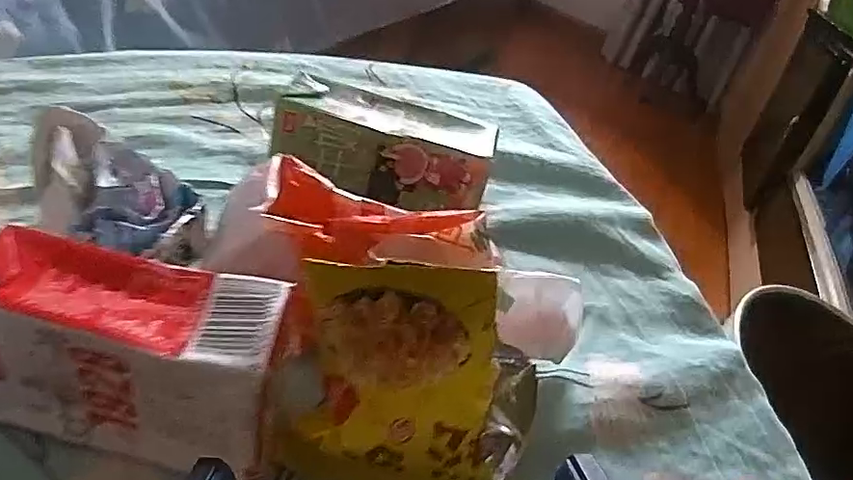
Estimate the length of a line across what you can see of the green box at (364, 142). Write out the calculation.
Real size ≈ 8.3 cm
Endpoints: (274, 116), (486, 178)
Size in the image = sqrt((486 - 274)^2 + (178 - 116)^2) = 221 px
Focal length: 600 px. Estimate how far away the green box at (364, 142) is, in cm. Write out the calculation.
Distance from the camera = focal length * real size / size in the image = 600 * 8.3 / 221 = 22.5 cm
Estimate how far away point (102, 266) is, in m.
0.14
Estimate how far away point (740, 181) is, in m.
1.41
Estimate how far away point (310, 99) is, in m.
0.21
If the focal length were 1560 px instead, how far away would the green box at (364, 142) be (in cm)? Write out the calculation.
Distance from the camera = focal length * real size / size in the image = 1560 * 8.3 / 221 = 58.6 cm
